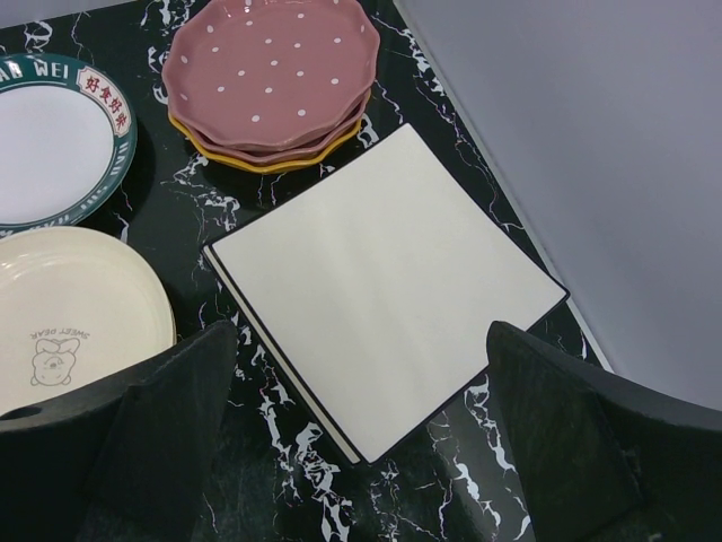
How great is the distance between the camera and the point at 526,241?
420 mm

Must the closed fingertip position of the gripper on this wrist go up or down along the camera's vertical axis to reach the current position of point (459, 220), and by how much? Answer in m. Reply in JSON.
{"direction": "up", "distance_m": 0.067}

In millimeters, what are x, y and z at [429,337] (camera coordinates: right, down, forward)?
(50, 48, 349)

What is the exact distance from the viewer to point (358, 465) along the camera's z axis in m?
0.342

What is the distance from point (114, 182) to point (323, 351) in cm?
23.7

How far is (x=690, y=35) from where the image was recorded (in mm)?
254

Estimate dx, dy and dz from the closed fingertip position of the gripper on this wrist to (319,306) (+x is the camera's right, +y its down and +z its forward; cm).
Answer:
(-3.4, 0.5, 20.3)

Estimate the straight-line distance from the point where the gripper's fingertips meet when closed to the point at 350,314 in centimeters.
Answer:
20.3

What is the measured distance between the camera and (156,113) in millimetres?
435

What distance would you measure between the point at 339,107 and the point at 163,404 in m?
0.337

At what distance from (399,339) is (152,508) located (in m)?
0.266

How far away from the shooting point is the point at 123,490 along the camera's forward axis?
8.0 centimetres

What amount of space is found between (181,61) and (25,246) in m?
0.208

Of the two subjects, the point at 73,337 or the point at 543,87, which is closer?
the point at 73,337

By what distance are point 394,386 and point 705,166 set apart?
251 millimetres

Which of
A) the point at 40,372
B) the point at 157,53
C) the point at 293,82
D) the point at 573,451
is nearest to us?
the point at 573,451

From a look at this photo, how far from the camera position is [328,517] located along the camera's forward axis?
12.91 inches

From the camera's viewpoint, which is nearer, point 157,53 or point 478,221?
point 478,221

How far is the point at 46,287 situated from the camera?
0.350 m

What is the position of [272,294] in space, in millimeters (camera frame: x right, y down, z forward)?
(-74, 15, 351)

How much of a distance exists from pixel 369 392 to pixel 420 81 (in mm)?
335

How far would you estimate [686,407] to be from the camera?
7.7cm

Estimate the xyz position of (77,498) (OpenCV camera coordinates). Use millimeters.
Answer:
(-44, 34, 67)

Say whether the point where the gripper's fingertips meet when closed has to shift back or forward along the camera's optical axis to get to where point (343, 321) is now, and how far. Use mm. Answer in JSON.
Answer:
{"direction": "forward", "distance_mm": 201}

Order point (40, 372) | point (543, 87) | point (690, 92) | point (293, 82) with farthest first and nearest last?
point (293, 82)
point (543, 87)
point (40, 372)
point (690, 92)

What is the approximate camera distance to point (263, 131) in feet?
1.242

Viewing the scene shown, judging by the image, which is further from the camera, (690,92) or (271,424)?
(271,424)
